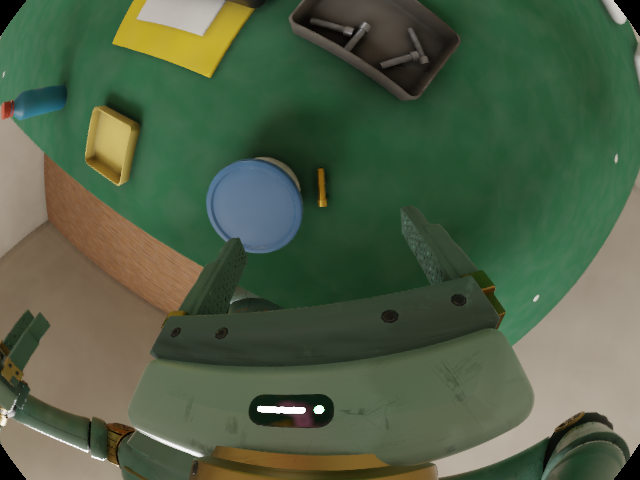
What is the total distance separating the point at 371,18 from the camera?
137mm

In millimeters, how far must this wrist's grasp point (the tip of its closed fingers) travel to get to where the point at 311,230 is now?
104

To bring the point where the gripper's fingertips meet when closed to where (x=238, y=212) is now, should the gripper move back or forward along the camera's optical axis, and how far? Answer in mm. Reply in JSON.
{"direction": "forward", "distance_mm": 39}

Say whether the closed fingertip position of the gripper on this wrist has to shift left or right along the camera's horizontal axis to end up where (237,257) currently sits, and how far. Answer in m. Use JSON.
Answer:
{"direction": "left", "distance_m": 0.055}

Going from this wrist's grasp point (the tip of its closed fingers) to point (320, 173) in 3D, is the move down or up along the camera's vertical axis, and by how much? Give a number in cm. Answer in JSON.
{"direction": "up", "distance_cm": 6.1}

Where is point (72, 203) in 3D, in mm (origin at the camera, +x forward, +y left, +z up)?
(992, 1904, 281)

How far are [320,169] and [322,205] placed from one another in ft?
0.12

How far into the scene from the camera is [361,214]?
0.804ft

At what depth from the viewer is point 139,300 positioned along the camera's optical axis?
1.40 meters

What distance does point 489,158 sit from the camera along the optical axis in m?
0.20

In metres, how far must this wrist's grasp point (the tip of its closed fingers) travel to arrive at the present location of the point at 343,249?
0.12

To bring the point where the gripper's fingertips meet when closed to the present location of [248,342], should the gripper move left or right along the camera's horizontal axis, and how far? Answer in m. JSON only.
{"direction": "left", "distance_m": 0.020}

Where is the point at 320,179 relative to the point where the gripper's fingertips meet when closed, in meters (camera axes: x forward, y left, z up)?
(0.066, -0.001, 0.056)

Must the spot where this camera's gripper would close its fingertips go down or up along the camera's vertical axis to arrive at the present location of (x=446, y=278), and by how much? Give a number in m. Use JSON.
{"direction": "down", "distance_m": 0.019}

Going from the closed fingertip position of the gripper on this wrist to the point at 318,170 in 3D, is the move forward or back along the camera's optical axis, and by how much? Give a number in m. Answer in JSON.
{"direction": "forward", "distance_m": 0.062}

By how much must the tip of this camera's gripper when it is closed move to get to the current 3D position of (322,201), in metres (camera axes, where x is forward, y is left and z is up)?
(0.075, -0.003, 0.035)

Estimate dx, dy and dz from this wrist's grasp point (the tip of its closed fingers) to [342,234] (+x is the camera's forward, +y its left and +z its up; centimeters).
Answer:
(10.5, -2.6, 0.3)

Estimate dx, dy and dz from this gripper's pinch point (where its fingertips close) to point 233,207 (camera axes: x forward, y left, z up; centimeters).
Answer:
(3.7, 7.6, 2.5)
